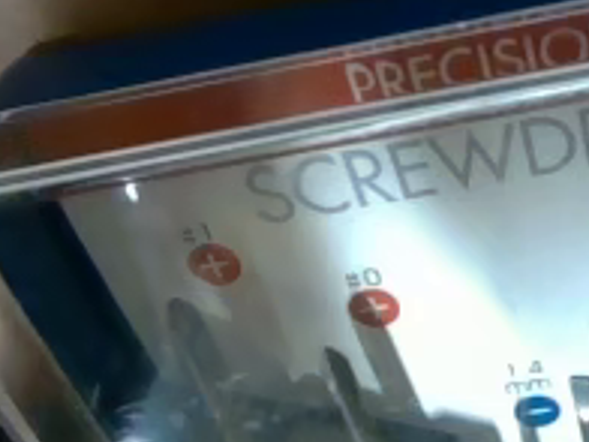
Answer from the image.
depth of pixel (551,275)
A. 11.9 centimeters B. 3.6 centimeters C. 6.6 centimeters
C. 6.6 centimeters
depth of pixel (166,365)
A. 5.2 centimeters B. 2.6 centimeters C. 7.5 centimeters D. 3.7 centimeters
C. 7.5 centimeters
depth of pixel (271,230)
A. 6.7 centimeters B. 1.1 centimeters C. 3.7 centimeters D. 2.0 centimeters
A. 6.7 centimeters
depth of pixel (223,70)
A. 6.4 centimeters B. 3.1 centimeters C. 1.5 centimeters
A. 6.4 centimeters
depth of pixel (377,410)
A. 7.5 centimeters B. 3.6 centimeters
A. 7.5 centimeters
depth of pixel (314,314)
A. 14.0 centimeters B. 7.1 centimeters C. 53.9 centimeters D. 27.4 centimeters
B. 7.1 centimeters
